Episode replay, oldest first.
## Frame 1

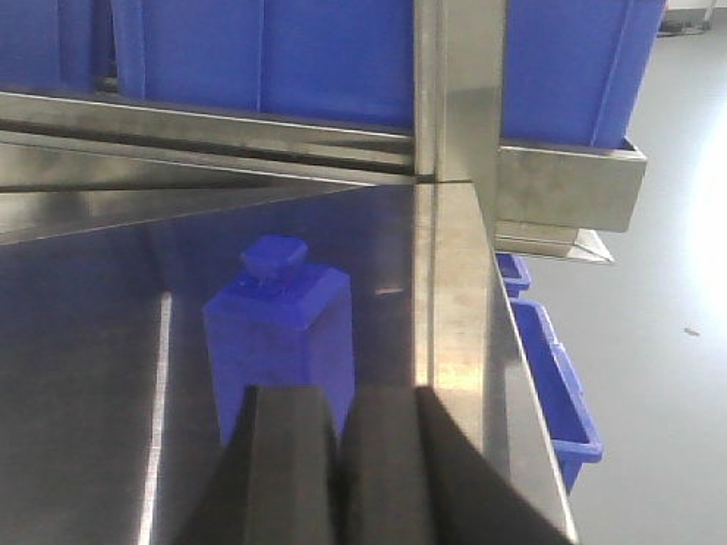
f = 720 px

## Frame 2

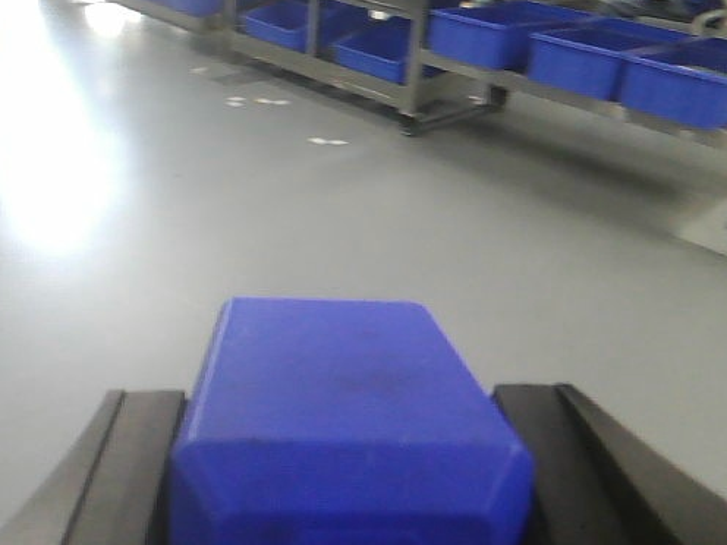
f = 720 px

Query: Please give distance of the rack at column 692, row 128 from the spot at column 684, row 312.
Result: The 3D distance between the rack at column 692, row 128 and the spot at column 684, row 312 comes to 61.1 cm.
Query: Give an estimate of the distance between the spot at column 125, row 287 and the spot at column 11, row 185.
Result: A straight line from the spot at column 125, row 287 to the spot at column 11, row 185 would be 79.4 cm long.
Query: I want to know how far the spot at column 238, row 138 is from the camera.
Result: In this image, the depth of the spot at column 238, row 138 is roughly 293.8 cm.
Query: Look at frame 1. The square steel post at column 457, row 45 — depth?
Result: From where the picture was taken, the square steel post at column 457, row 45 is about 52.1 cm away.
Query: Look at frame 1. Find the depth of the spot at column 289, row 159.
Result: The camera is separated from the spot at column 289, row 159 by 61.0 cm.
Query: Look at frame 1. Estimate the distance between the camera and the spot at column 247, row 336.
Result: The camera sees the spot at column 247, row 336 at a depth of 26.9 cm.
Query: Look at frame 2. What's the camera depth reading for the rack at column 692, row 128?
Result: The rack at column 692, row 128 has a depth from the camera of 225.3 cm.
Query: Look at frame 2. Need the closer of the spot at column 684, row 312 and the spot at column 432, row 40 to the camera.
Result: Between the spot at column 684, row 312 and the spot at column 432, row 40, the one closer to the camera is the spot at column 684, row 312.
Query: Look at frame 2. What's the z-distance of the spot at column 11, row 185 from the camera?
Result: From the look of it, the spot at column 11, row 185 is 239.6 cm from the camera.
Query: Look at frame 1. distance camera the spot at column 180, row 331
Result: The estimated depth of the spot at column 180, row 331 from the camera is 39.5 cm.
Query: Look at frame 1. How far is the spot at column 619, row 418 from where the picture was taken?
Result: The depth of the spot at column 619, row 418 is 145.1 cm.
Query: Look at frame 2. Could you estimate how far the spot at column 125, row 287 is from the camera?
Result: The spot at column 125, row 287 sits 192.3 cm from the camera.
